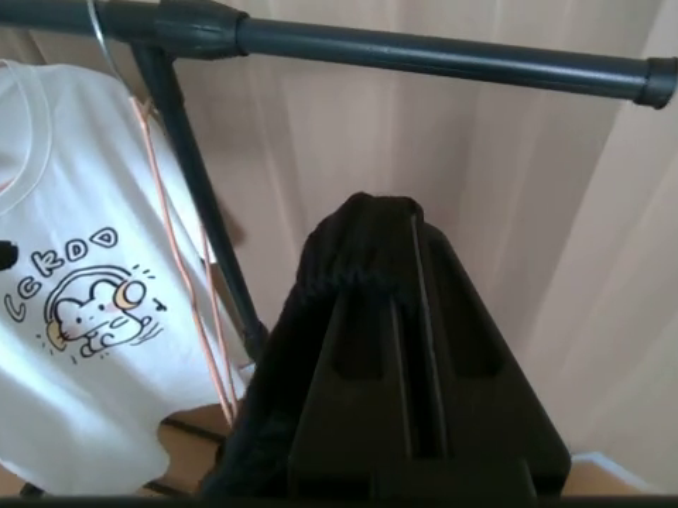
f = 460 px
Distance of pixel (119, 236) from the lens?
~651 mm
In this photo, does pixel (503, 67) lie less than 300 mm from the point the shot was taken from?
yes
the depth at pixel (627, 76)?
~213 mm
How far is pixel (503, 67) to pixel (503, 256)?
~510 mm
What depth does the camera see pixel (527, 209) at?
~612 mm
